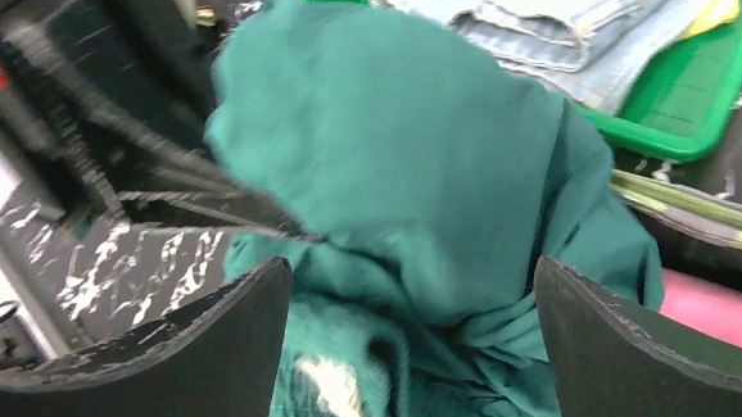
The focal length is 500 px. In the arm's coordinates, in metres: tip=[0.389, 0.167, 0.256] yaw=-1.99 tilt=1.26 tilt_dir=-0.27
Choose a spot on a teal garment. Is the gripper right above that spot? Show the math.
Teal garment: at (438, 168)
Where the gripper would land: (435, 283)
Offset right in the image ≈ 0.009 m
Offset up in the image ≈ 0.032 m
Image right, in the arm's axes = (cos(yaw), sin(yaw)) = (cos(-1.99), sin(-1.99)) = (-0.407, -0.913)
Image up, in the arm's axes = (-sin(yaw), cos(yaw)) = (0.913, -0.407)
Move = offset right × image right + offset up × image up = 0.009 × (-0.407, -0.913) + 0.032 × (0.913, -0.407) = (0.026, -0.021) m
New position = tip + move = (0.389, 0.167) + (0.026, -0.021) = (0.415, 0.146) m
Length of the move = √(0.026² + (-0.021)²) = 0.033 m
Lined up (within 0.02 m)? 0.033 ≥ 0.02, so no
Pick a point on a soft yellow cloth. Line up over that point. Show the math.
Soft yellow cloth: at (723, 10)
Where the gripper would land: (435, 283)
Offset right in the image ≈ 0.146 m
Offset up in the image ≈ 0.216 m
Image right, in the arm's axes = (cos(yaw), sin(yaw)) = (cos(-1.99), sin(-1.99)) = (-0.407, -0.913)
Image up, in the arm's axes = (-sin(yaw), cos(yaw)) = (0.913, -0.407)
Move = offset right × image right + offset up × image up = 0.146 × (-0.407, -0.913) + 0.216 × (0.913, -0.407) = (0.138, -0.221) m
New position = tip + move = (0.389, 0.167) + (0.138, -0.221) = (0.527, -0.054) m
Length of the move = √(0.138² + (-0.221)²) = 0.261 m
Already lined up (within 0.02 m)? 0.261 ≥ 0.02, so no
